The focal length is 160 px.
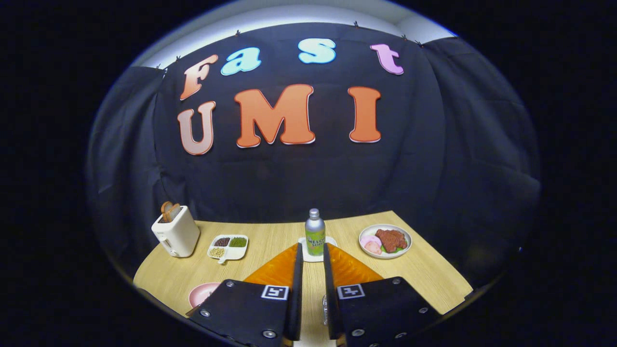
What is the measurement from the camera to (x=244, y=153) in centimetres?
68.6

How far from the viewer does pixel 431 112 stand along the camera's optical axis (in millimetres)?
588

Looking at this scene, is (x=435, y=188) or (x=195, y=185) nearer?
(x=435, y=188)

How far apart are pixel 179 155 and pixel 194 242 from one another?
599 mm

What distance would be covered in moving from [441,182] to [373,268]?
2.124 feet

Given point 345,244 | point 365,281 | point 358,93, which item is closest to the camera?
point 365,281

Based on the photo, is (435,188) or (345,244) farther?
(435,188)

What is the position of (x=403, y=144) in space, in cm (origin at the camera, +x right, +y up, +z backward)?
(45.1, 20.0, -67.5)

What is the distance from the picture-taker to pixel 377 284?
6.4 centimetres

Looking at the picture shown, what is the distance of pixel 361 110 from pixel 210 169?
82.4cm

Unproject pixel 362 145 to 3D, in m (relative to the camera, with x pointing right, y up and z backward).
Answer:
(0.225, 0.180, -0.675)

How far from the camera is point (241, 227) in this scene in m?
0.663

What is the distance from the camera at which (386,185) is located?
2.512ft

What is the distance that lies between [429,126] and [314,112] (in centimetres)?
60.8

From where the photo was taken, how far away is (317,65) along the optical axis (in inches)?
20.90

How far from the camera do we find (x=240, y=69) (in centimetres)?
52.6

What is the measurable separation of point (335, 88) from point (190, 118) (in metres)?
0.767

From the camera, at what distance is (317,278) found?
1.244 ft

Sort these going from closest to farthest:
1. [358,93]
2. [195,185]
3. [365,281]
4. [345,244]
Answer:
[365,281], [345,244], [358,93], [195,185]

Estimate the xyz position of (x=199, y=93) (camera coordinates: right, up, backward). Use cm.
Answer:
(-60.9, 53.8, -55.7)

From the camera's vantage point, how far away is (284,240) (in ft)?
1.904

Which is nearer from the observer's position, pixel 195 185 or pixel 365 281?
pixel 365 281

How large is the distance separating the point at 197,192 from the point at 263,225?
49.8cm
